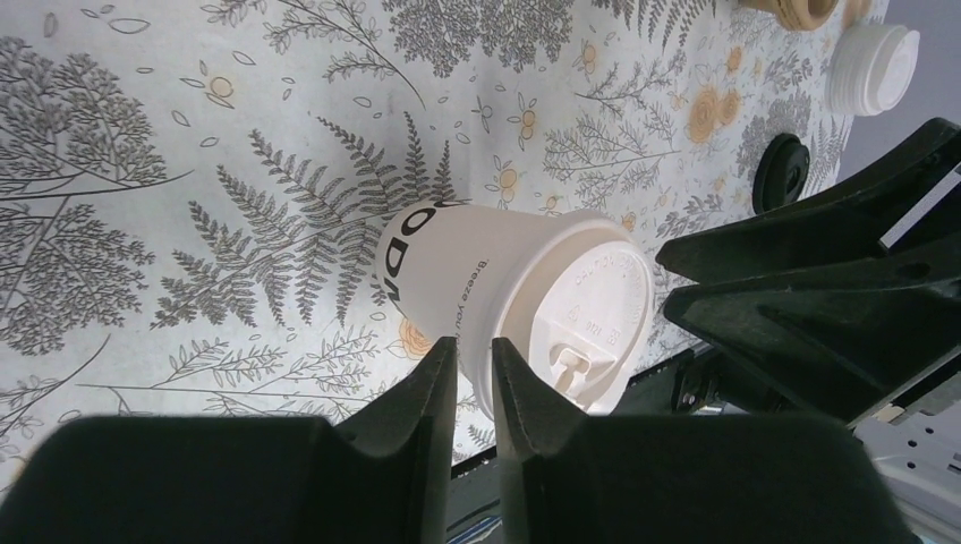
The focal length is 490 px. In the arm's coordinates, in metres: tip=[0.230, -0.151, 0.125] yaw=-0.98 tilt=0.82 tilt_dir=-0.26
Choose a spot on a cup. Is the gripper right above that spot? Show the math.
Cup: at (492, 272)
Spot straight below the gripper: (327, 247)
Gap right in the image ≈ 0.022 m
Gap up in the image ≈ 0.011 m, ignoring height (the point only appears below the landing spot because of the viewpoint)
Image right, in the arm's axes = (cos(yaw), sin(yaw)) = (cos(-0.98), sin(-0.98)) = (0.557, -0.830)
Image up, in the arm's axes = (-sin(yaw), cos(yaw)) = (0.830, 0.557)
Move = gap right · image right + gap up · image up = 0.022 · (0.557, -0.830) + 0.011 · (0.830, 0.557) = (0.021, -0.012) m
Target = tip + move = (0.230, -0.151) + (0.021, -0.012) = (0.251, -0.163) m
Length of the move = √(0.021² + (-0.012)²) = 0.024 m
Lined up (within 0.02 m)? 0.024 ≥ 0.02, so no
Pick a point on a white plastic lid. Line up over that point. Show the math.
White plastic lid: at (595, 311)
Spot straight below the gripper: (327, 247)
Gap right in the image ≈ 0.055 m
Gap up in the image ≈ -0.007 m
Image right, in the arm's axes = (cos(yaw), sin(yaw)) = (cos(-0.98), sin(-0.98)) = (0.557, -0.830)
Image up, in the arm's axes = (-sin(yaw), cos(yaw)) = (0.830, 0.557)
Move = gap right · image right + gap up · image up = 0.055 · (0.557, -0.830) + (-0.007) · (0.830, 0.557) = (0.025, -0.050) m
Target = tip + move = (0.230, -0.151) + (0.025, -0.050) = (0.255, -0.201) m
Length of the move = √(0.025² + (-0.050)²) = 0.056 m
Lined up already (within 0.02 m)? 0.056 ≥ 0.02, so no
